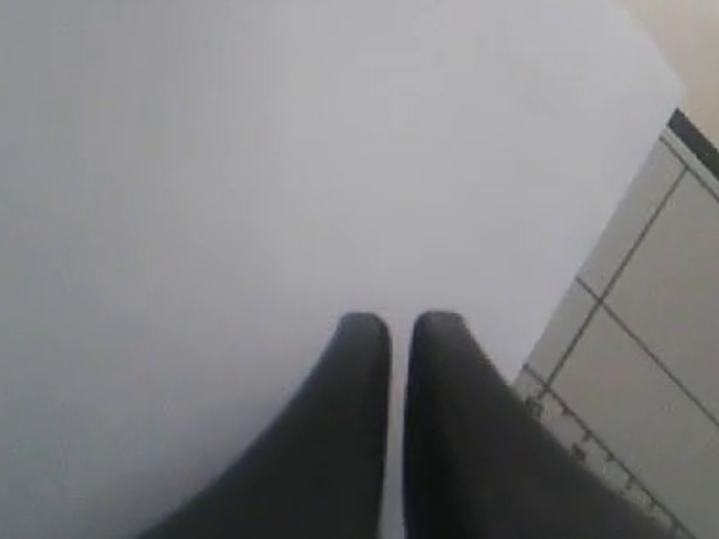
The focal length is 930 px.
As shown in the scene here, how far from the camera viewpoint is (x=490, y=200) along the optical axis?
161mm

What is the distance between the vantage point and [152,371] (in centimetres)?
12.9

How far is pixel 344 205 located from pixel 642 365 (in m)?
0.06

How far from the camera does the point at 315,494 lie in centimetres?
7.7

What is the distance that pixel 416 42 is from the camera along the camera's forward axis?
0.17 m

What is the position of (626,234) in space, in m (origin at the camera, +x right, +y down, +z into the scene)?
(0.050, -0.006, 0.172)

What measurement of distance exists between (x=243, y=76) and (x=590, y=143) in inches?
2.75

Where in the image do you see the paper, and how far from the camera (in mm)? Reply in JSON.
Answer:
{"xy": [194, 126], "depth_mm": 142}

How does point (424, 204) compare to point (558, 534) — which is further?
point (424, 204)

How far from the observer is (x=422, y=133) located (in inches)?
6.30

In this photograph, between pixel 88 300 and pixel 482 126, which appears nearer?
pixel 88 300

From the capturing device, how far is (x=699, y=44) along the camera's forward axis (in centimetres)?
25.5

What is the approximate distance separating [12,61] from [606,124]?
0.356ft

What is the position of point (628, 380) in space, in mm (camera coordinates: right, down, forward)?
(46, 19, 161)

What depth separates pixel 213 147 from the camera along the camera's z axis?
14.2 cm

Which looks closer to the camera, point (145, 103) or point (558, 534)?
point (558, 534)

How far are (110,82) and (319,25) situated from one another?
1.50 inches

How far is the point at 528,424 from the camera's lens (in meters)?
0.09
